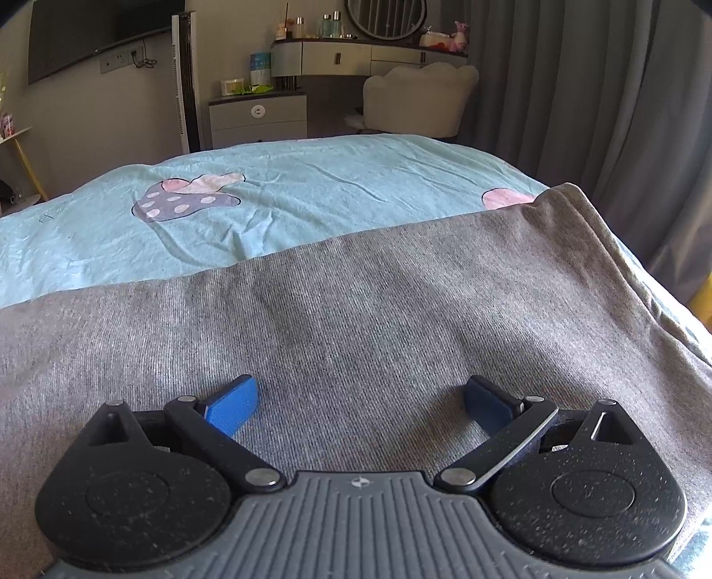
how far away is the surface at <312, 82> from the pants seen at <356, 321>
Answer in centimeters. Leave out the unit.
137.8
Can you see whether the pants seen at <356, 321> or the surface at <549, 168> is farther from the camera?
surface at <549, 168>
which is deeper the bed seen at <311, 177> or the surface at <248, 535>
bed seen at <311, 177>
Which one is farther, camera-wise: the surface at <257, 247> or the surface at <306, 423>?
surface at <257, 247>
